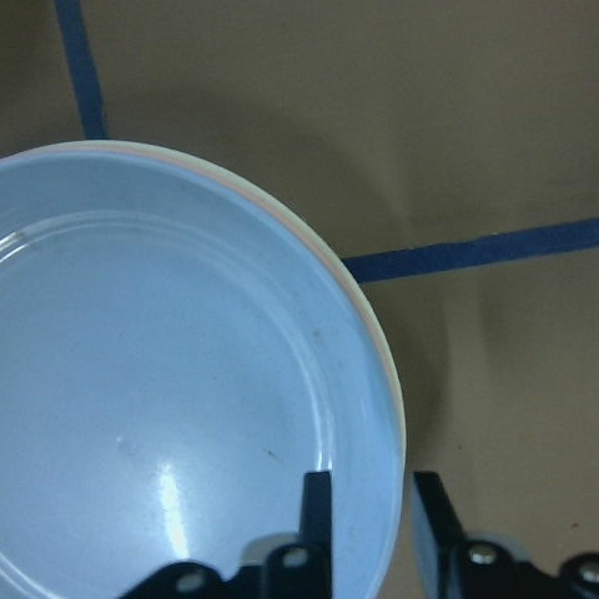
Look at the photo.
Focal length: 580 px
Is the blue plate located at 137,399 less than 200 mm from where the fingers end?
Yes

